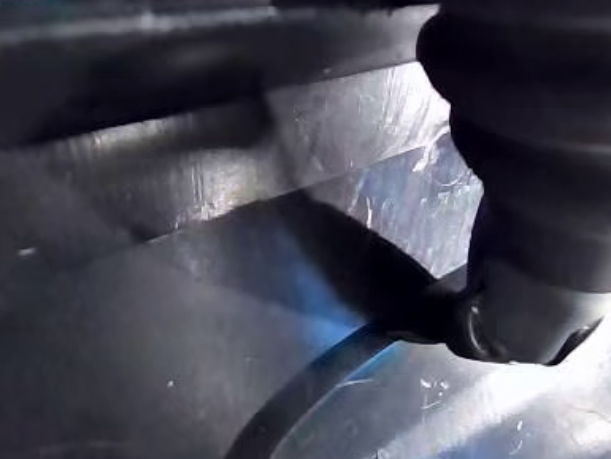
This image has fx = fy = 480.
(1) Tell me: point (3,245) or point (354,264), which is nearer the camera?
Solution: Point (3,245)
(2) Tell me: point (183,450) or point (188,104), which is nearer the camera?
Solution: Point (188,104)
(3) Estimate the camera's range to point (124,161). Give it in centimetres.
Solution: 8.1 cm
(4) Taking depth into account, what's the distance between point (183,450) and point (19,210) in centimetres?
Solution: 6.8 cm
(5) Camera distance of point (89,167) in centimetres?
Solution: 8.0 cm
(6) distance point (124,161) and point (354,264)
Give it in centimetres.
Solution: 4.8 cm
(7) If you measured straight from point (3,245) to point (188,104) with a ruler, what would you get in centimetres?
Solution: 3.5 cm
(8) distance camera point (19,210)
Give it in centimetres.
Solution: 7.8 cm
